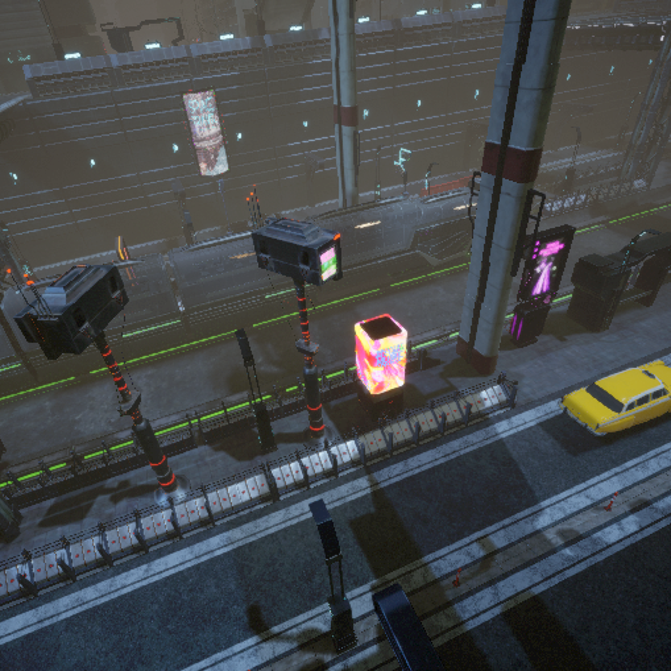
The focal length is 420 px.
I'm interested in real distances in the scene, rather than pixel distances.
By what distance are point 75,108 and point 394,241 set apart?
25568mm

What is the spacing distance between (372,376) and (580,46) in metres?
39.8

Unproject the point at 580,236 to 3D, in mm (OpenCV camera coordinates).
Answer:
(19063, -7762, 34623)

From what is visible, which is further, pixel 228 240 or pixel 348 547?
pixel 228 240

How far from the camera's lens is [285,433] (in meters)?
18.5

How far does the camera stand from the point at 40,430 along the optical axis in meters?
20.7

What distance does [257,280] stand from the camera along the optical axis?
26.0m

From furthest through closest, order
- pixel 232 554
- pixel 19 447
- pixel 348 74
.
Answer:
pixel 348 74 → pixel 19 447 → pixel 232 554

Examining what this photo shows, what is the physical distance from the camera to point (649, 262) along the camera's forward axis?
23827mm

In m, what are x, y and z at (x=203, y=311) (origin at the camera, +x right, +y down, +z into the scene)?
(-7.63, -1.36, 23.70)

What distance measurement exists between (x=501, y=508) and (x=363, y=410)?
6.64m

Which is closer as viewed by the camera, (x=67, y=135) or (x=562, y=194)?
(x=67, y=135)

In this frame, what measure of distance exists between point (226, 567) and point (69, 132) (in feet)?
108

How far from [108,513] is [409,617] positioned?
12602 mm

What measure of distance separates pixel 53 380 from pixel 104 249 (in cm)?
1707

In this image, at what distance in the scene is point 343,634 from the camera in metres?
11.4

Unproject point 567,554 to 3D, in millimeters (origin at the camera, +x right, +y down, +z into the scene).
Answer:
(7299, 6948, 14033)

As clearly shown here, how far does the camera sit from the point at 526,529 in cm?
1473

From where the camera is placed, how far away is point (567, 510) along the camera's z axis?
15.2 metres

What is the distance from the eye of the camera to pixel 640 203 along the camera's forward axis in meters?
38.2

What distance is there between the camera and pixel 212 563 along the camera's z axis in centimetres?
1403

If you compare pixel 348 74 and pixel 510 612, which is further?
pixel 348 74

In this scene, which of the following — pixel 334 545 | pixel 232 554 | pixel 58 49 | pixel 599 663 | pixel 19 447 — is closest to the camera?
pixel 334 545
